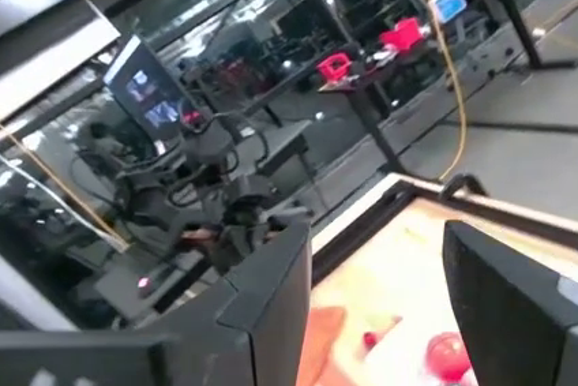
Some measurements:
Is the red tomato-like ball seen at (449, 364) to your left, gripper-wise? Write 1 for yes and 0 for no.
0
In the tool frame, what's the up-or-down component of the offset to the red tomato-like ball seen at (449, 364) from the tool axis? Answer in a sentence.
Relative to where the jaws point in the wrist view, the red tomato-like ball seen at (449, 364) is 32.0 cm down.
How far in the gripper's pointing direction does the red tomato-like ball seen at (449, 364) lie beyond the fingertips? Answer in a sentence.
Looking down the gripper's axis, the fingertips are behind the red tomato-like ball seen at (449, 364) by 28.0 cm.
